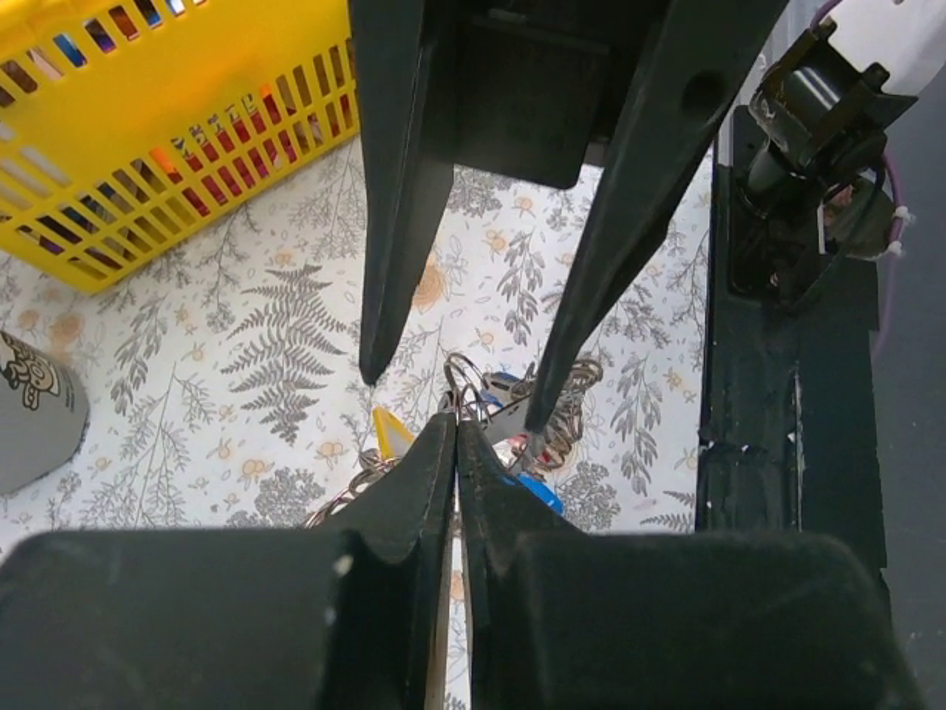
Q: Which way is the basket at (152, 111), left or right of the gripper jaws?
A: Hmm, left.
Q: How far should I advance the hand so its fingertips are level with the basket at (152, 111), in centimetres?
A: 29.6 cm or so.
